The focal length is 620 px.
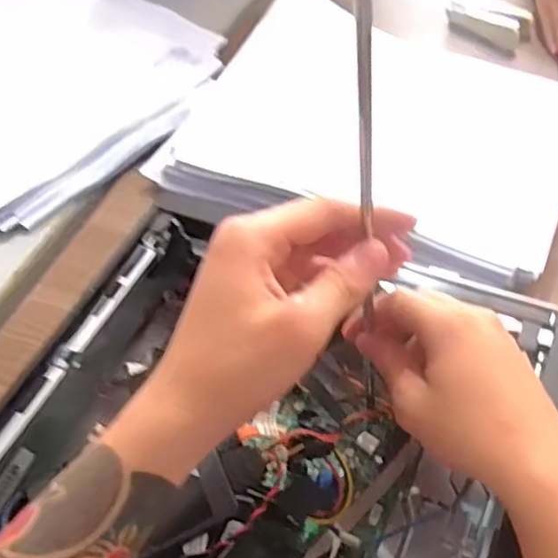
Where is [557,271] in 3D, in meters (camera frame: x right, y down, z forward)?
(0.230, -0.005, 0.487)

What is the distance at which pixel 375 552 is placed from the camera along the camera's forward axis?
1.174 ft

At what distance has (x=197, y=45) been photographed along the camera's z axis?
0.713 meters

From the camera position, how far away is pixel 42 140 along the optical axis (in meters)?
0.700

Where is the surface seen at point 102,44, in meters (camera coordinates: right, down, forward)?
(-0.172, -0.230, 0.718)

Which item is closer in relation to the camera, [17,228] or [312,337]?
[312,337]

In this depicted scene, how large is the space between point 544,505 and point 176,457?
0.505 ft

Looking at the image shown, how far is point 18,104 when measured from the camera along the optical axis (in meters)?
0.707

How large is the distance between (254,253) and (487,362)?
4.53 inches

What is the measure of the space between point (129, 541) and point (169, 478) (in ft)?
0.097

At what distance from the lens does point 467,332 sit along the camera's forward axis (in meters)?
0.282

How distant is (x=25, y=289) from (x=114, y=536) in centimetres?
33.4

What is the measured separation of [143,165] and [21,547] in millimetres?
415

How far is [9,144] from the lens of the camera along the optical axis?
0.708 m

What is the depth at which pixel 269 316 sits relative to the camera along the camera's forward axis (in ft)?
0.815

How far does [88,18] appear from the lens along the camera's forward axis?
743mm

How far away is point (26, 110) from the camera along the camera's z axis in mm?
703

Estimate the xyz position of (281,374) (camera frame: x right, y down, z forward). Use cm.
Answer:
(0.2, 4.0, 25.1)

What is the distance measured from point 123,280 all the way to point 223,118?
21.7cm
